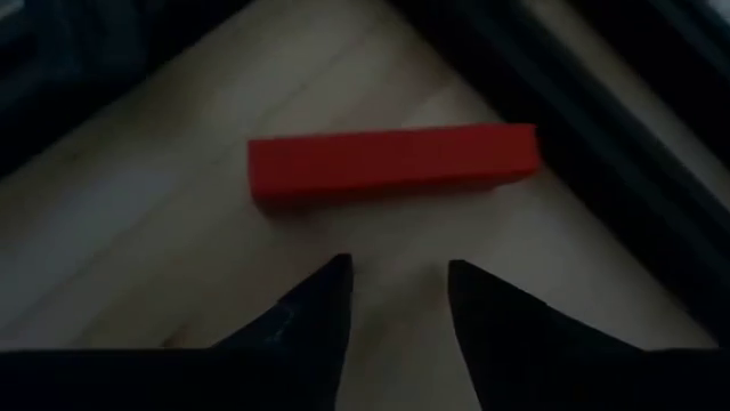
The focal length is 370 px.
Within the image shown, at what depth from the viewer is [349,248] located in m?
0.111

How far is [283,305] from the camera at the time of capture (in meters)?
0.074

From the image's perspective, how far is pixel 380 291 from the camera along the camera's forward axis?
0.362ft

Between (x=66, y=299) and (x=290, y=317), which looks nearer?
(x=290, y=317)

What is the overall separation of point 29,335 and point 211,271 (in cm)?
4.8

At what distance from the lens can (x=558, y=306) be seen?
0.118 meters

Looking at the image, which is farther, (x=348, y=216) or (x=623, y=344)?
(x=348, y=216)

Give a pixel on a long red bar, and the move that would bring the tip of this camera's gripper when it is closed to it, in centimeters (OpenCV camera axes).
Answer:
(394, 163), offset (-0.4, -3.0, -0.9)

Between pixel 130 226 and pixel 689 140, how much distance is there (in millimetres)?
187

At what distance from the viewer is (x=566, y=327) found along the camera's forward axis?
0.065 metres

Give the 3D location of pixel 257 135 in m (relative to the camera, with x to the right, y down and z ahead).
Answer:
(-0.034, -0.022, 0.112)

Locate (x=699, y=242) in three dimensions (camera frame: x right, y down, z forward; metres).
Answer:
(0.104, 0.011, 0.115)

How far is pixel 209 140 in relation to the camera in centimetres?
11.0

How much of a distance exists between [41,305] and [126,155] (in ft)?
0.148

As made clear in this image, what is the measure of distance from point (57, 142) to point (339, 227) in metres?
0.083

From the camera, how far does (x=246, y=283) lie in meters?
0.106

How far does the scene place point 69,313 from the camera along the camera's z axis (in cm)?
9.8

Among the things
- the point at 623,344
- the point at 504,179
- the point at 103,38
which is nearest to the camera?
the point at 623,344
